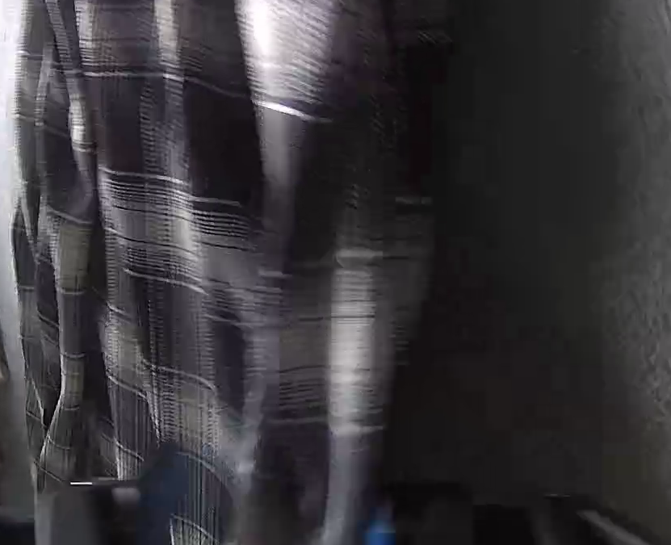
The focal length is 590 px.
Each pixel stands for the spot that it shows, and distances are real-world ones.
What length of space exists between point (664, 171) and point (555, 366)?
43 millimetres

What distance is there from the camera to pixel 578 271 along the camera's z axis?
104mm

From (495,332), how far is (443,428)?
0.093 feet

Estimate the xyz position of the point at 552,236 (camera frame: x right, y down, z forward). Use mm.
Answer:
(41, -7, 107)

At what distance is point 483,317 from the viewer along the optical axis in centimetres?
12.1

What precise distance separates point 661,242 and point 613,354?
0.02 m

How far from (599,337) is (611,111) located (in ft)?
0.13

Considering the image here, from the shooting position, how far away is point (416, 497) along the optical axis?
0.298ft

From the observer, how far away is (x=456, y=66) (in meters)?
0.12

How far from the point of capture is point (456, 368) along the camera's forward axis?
0.422 ft

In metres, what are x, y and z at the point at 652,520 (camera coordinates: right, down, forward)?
(0.062, 0.046, 0.097)

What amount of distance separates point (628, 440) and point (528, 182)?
2.03 inches

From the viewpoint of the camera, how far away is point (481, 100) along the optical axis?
113 millimetres

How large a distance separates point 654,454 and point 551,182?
5.3 cm

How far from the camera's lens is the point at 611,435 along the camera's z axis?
103 millimetres

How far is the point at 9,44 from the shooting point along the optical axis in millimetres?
310

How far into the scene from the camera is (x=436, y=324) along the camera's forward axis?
0.13 metres

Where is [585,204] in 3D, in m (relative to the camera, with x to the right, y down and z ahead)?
(0.045, -0.012, 0.101)
